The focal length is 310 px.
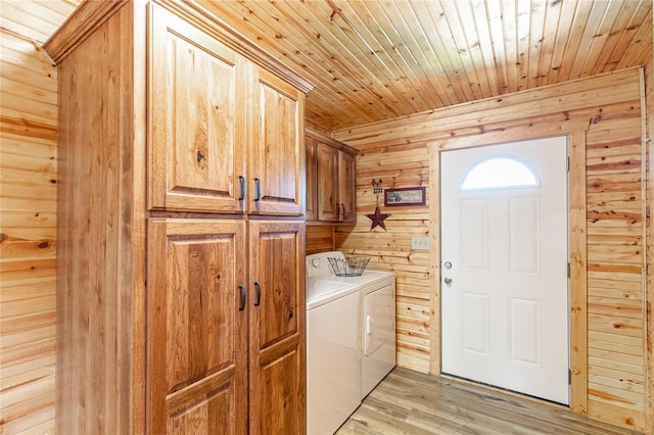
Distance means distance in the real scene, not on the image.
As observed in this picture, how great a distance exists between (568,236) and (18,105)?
130 inches

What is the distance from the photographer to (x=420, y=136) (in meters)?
2.95

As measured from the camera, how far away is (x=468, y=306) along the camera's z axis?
2721mm

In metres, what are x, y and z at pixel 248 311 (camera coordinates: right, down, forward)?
(-0.35, 0.42, 1.37)

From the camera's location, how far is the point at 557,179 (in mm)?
2369

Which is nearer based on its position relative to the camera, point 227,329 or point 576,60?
point 227,329

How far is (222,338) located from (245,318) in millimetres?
132

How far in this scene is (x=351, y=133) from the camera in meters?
3.38

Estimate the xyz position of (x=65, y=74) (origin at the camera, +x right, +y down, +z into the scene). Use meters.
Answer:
(-1.11, -0.61, 1.30)

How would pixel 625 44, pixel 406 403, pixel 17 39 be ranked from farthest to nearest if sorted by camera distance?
pixel 406 403, pixel 625 44, pixel 17 39

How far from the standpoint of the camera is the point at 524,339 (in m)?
2.48

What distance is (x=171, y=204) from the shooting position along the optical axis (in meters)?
1.09

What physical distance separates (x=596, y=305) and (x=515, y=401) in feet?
3.16

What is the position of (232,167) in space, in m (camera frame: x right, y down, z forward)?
(-0.41, -0.21, 1.31)

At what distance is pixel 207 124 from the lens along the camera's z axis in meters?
1.21

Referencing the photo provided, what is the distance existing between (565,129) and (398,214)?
57.9 inches

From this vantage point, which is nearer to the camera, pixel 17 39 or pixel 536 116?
pixel 17 39

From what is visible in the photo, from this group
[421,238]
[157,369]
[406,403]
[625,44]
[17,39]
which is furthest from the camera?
[421,238]

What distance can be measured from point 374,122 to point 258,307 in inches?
95.6

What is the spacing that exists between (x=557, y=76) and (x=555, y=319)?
1.83m

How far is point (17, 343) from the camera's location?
1237 mm

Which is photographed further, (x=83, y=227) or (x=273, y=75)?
(x=273, y=75)

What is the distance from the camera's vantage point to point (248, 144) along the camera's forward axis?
138cm
